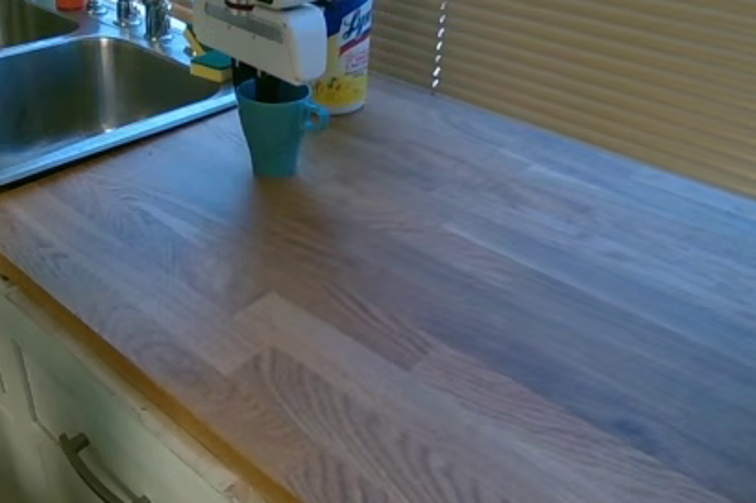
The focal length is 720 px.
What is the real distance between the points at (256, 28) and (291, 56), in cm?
6.4
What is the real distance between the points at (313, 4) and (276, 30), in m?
0.05
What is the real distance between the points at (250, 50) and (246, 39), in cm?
1.2
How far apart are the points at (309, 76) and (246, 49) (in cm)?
9.4
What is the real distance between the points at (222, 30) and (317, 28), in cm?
13.9
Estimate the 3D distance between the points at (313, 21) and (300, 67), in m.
0.05
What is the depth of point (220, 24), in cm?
81.2
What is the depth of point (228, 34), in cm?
80.6
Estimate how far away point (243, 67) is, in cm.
81.9
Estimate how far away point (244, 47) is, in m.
0.79
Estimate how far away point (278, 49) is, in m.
0.74
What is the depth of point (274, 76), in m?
0.79
